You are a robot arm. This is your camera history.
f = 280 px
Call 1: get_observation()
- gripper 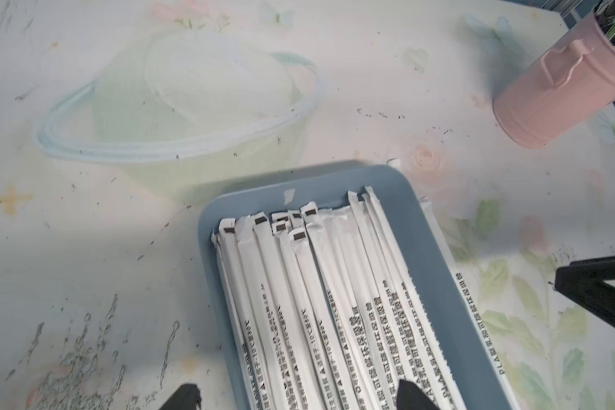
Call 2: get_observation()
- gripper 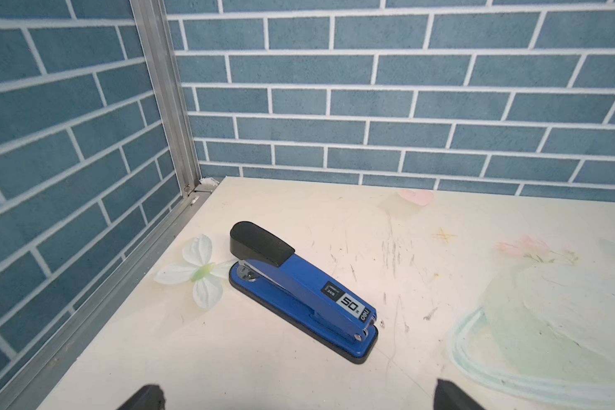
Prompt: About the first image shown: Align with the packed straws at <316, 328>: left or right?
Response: right

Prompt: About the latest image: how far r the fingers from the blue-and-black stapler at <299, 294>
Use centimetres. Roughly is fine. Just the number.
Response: 13

